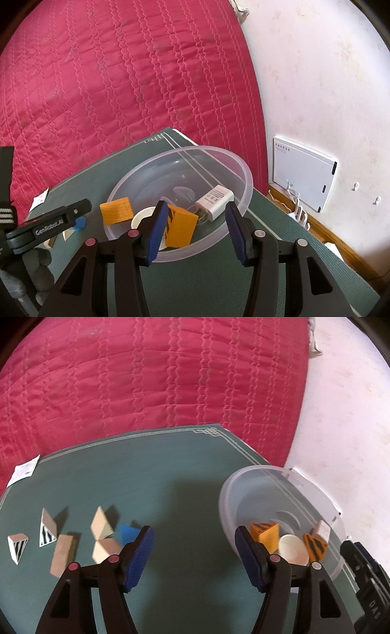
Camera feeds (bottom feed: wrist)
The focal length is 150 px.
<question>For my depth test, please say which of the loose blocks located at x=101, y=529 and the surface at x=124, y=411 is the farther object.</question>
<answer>The surface at x=124, y=411</answer>
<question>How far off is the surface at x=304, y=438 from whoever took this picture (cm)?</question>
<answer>66.7 cm</answer>
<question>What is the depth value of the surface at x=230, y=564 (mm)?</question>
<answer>150 mm</answer>
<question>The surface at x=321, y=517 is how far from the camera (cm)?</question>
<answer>20.8 cm</answer>
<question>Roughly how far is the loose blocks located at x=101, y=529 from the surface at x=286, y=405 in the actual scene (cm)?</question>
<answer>78.6 cm</answer>
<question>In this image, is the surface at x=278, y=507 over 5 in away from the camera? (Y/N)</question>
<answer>Y</answer>
